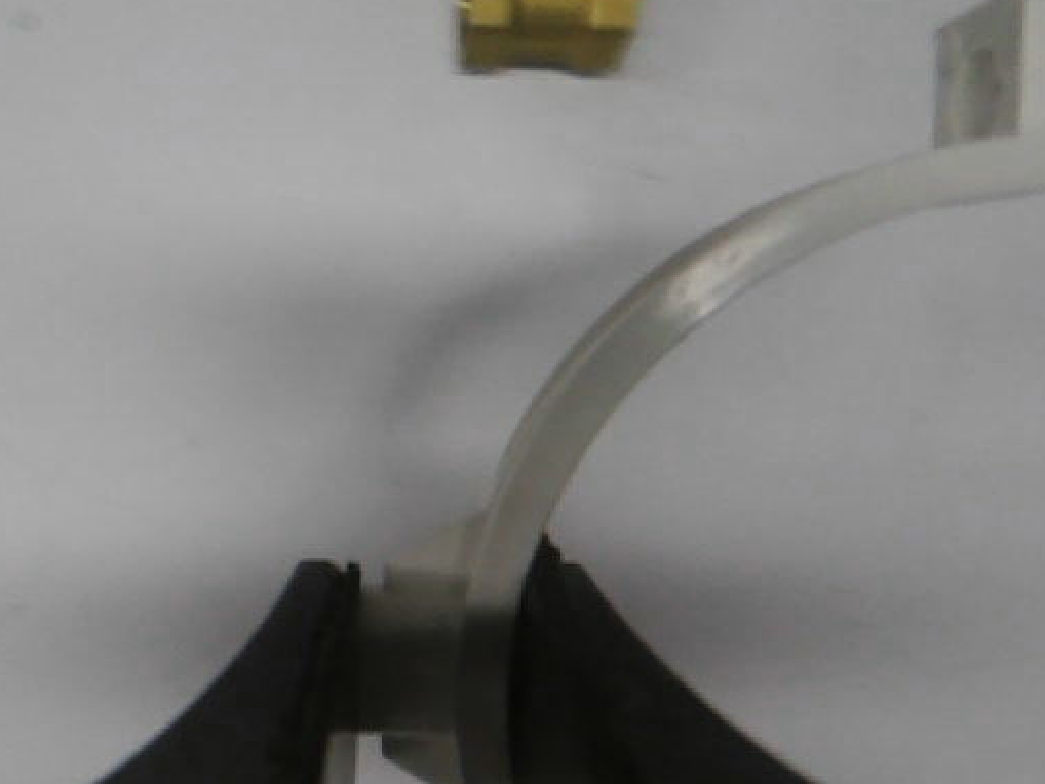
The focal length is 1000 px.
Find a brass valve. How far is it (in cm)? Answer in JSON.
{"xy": [536, 9], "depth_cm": 19.9}
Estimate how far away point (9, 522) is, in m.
0.213
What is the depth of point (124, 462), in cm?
21.4
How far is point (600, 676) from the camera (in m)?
0.092
